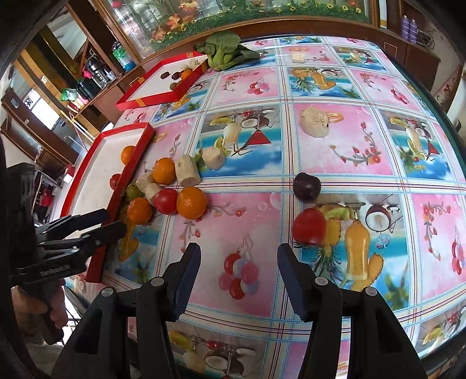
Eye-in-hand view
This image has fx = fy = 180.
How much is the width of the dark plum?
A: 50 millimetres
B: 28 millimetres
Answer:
B
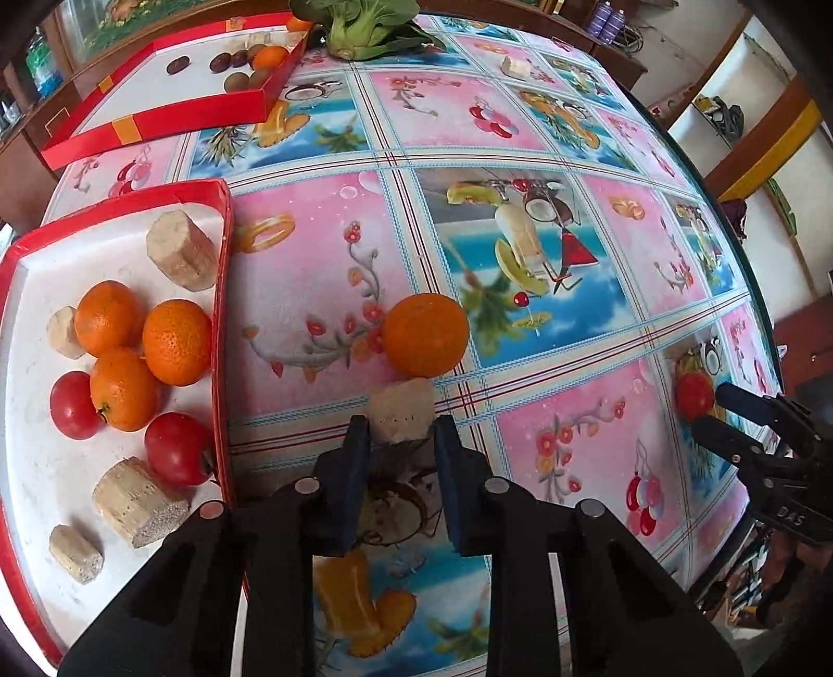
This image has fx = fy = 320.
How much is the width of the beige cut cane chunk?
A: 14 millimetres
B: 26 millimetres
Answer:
B
